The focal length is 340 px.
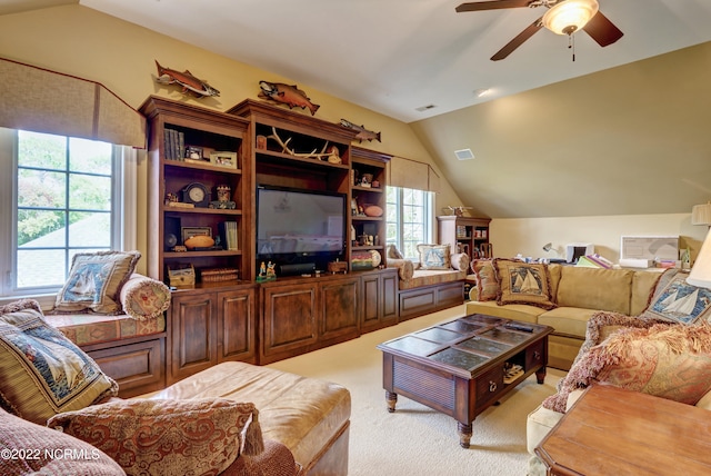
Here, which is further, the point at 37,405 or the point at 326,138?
the point at 326,138

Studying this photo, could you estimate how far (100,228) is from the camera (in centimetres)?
285

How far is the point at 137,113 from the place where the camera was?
2.74m

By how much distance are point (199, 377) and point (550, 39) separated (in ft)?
12.4

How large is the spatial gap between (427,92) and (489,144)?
5.24 ft

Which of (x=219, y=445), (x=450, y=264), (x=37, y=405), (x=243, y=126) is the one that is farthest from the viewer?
(x=450, y=264)

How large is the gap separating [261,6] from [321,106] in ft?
5.63

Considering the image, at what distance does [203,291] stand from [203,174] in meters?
1.17

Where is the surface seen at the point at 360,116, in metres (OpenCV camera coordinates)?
(0.07, -1.72, 4.81)

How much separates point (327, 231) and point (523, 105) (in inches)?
125

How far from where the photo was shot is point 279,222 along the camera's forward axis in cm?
336

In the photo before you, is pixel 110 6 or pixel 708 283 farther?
pixel 110 6

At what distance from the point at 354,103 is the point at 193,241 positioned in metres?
2.91

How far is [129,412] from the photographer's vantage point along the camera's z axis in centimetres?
79

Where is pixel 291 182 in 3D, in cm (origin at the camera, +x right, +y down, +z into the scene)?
(-73, -63, 388)

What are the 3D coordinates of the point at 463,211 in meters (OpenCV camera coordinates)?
(2.05, -0.50, 6.46)

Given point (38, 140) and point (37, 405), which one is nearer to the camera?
point (37, 405)

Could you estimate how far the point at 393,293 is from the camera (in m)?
4.38

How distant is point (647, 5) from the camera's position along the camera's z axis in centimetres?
258

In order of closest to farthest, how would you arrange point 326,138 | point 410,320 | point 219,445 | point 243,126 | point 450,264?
point 219,445 < point 243,126 < point 326,138 < point 410,320 < point 450,264

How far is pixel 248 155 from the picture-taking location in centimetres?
313

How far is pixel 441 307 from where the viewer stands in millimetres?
5184

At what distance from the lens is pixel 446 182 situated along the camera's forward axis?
644cm
